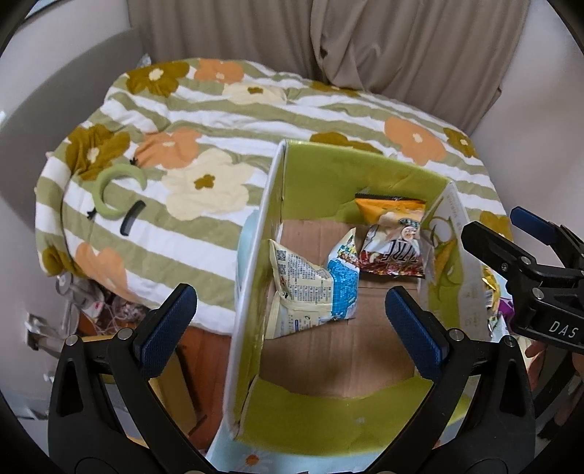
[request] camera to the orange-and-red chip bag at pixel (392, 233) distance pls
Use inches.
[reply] Roughly 10.4 in.
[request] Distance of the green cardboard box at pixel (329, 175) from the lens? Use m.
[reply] 0.273 m or so.
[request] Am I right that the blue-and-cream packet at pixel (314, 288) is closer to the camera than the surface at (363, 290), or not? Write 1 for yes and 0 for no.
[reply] 1
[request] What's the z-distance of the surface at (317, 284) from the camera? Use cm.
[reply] The surface at (317, 284) sits about 22.4 cm away.
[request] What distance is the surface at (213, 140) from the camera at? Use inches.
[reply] About 28.2 in.
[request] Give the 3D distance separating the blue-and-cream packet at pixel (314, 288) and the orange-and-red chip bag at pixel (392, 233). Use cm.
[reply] approx 12.4 cm
